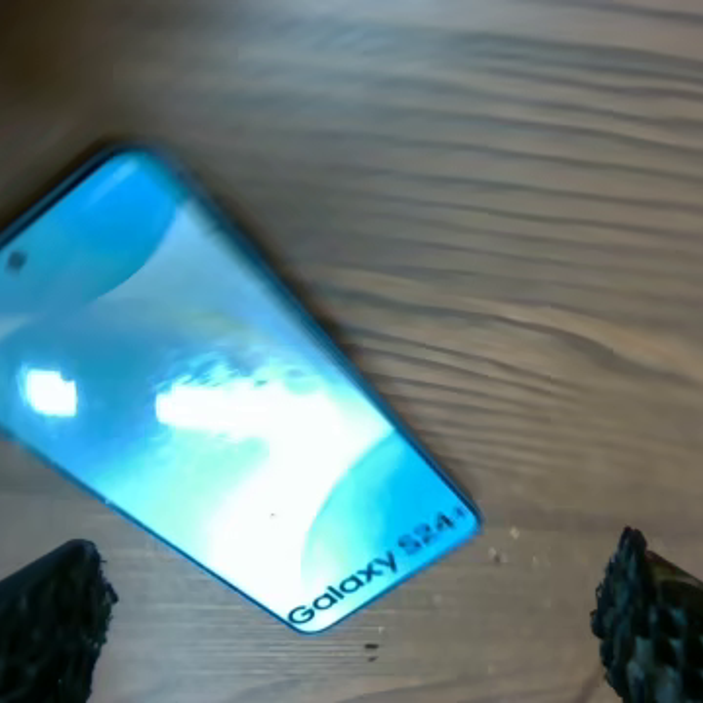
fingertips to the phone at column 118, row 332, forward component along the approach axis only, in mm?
62
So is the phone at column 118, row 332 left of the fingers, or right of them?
left
